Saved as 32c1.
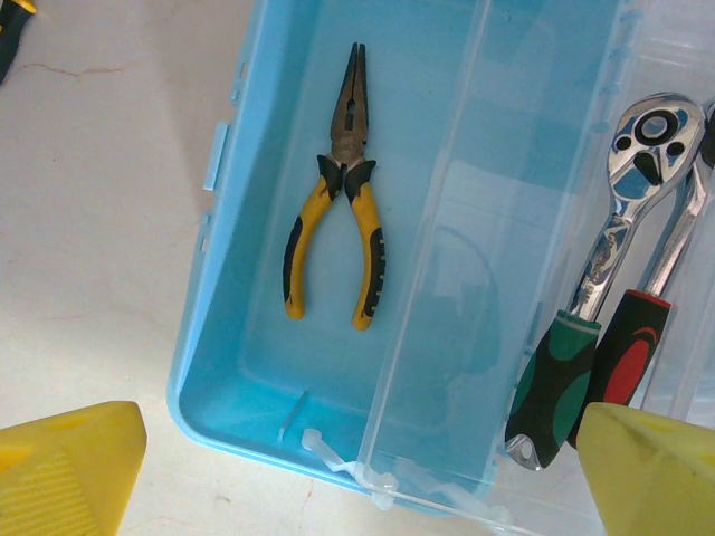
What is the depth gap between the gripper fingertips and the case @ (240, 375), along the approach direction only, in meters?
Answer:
0.142
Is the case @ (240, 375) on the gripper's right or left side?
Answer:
left
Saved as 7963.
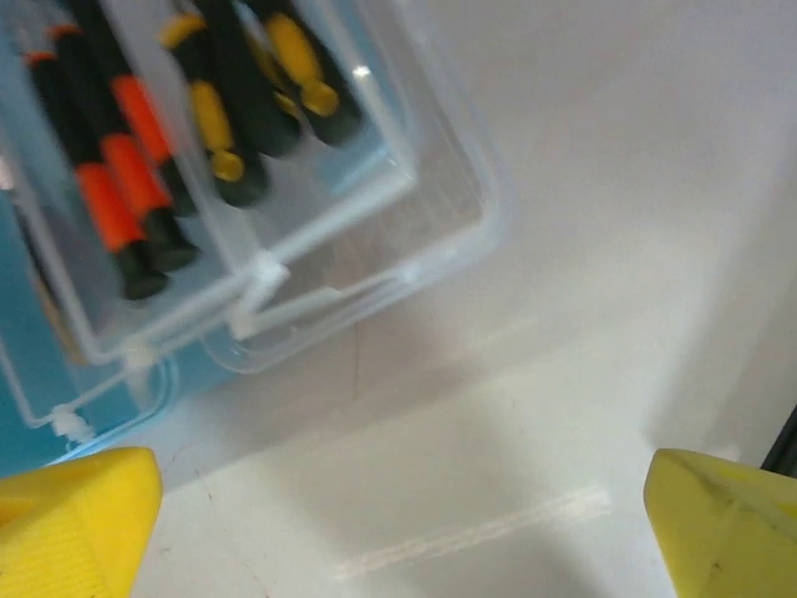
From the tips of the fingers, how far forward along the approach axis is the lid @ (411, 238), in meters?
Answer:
0.173
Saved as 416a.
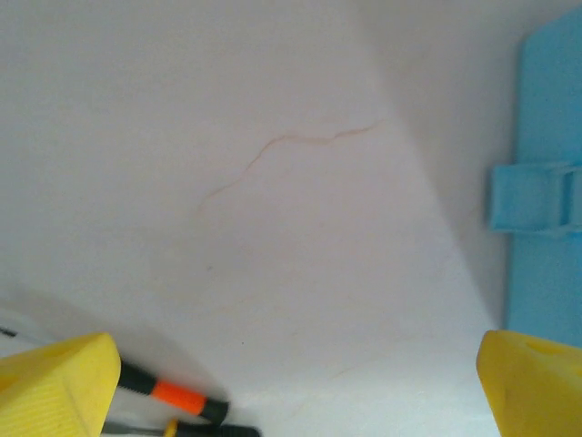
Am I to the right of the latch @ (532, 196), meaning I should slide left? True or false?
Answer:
False
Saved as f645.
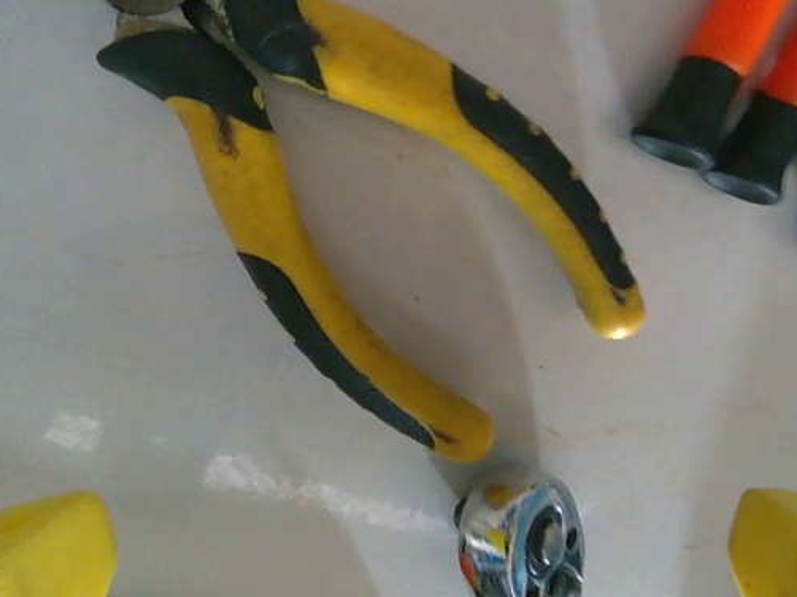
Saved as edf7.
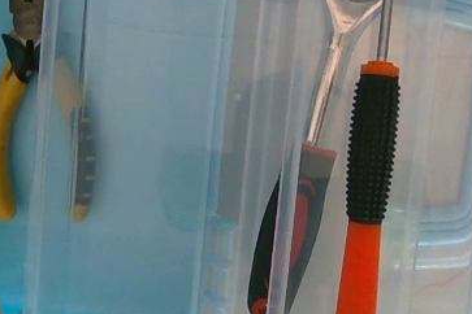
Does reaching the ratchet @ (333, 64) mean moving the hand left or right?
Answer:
right
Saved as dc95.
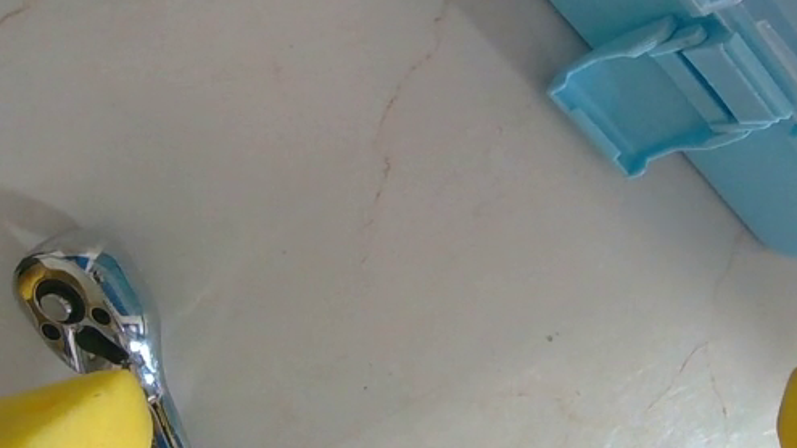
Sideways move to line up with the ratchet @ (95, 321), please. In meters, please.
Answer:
0.090 left
